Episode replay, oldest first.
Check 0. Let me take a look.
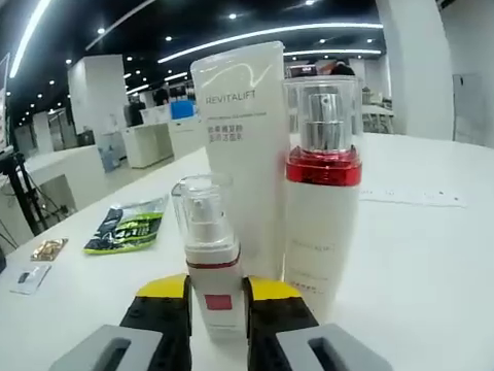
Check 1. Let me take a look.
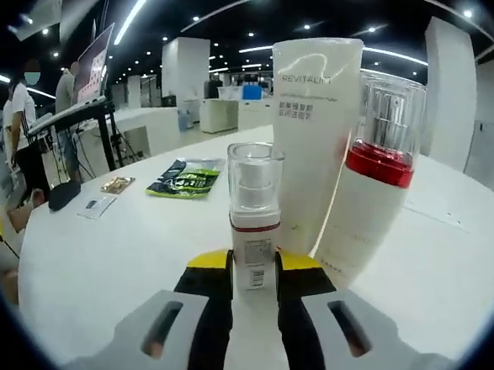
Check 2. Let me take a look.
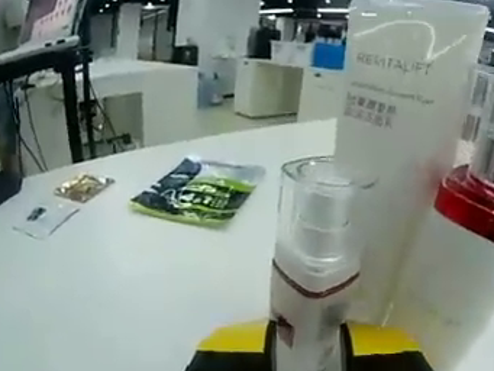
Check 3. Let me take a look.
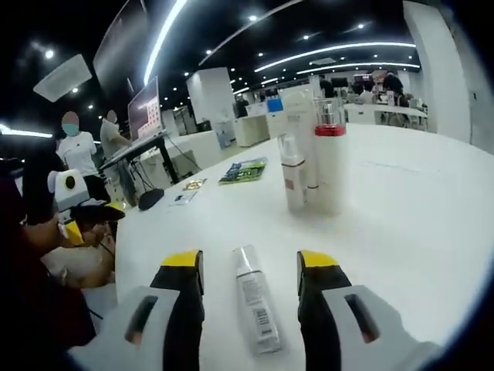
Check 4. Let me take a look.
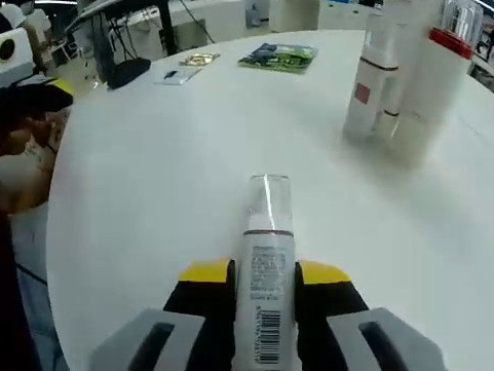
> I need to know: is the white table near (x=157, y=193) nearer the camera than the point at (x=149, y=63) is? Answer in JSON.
{"answer": true}
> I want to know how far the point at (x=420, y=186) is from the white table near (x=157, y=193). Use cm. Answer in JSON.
{"answer_cm": 24.7}
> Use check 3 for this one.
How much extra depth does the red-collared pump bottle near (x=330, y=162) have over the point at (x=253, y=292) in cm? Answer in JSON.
{"answer_cm": 6.2}
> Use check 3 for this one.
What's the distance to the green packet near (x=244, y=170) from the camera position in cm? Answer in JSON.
{"answer_cm": 47.1}
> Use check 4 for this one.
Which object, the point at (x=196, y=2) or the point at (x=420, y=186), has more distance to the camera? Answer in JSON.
{"answer": "point at (x=196, y=2)"}
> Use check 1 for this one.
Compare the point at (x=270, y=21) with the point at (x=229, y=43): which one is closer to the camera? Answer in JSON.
{"answer": "point at (x=270, y=21)"}
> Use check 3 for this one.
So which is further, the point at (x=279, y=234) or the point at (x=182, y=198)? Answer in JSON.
{"answer": "point at (x=182, y=198)"}
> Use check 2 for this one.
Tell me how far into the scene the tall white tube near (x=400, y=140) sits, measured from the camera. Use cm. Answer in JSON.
{"answer_cm": 9.4}
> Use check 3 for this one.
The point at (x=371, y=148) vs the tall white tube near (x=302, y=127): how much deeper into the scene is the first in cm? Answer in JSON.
{"answer_cm": 23.7}
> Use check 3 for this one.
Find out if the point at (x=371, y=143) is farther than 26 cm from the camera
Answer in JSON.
{"answer": true}
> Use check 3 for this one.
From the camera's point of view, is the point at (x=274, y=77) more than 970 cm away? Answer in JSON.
{"answer": false}
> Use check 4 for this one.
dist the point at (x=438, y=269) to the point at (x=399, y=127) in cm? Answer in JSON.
{"answer_cm": 13.4}
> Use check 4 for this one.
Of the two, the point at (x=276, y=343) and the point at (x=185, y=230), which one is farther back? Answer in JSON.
{"answer": "point at (x=185, y=230)"}
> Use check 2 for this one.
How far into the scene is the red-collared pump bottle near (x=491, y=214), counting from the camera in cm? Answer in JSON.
{"answer_cm": 6.5}
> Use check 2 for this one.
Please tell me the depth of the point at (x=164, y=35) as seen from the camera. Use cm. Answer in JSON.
{"answer_cm": 502.4}
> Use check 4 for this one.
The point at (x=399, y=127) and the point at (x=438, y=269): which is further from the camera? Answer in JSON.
{"answer": "point at (x=399, y=127)"}
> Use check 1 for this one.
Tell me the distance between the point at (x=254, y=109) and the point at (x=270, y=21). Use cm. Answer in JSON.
{"answer_cm": 258.2}
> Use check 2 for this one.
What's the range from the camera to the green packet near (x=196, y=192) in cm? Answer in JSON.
{"answer_cm": 34.7}
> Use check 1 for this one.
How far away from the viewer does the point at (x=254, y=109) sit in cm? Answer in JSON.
{"answer_cm": 249.1}
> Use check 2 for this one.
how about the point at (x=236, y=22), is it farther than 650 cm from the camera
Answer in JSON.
{"answer": false}
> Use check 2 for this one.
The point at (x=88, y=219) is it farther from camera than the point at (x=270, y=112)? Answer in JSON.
{"answer": false}
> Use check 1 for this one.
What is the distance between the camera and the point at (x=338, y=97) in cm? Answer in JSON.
{"answer_cm": 7.3}
